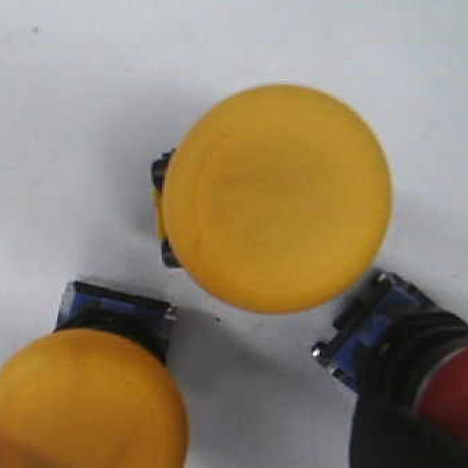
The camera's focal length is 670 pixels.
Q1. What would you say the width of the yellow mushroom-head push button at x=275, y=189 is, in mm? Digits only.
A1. 39

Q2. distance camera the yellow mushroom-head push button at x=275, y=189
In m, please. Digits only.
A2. 0.112

